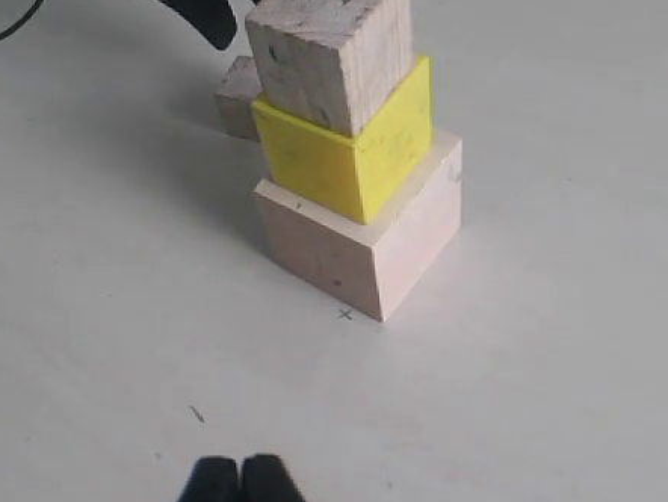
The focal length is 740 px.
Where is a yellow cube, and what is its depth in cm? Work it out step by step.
Location: (345, 174)
Endpoints: (270, 170), (433, 130)
Apparent size = √((433 - 270)² + (170 - 130)²) = 168 px
Physical size ≈ 8.4 cm
Distance = focal length · physical size / apparent size = 740 · 8.4 / 168 = 37.0 cm
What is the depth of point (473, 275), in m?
0.441
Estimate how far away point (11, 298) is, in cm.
52.1
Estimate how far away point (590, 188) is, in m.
0.451
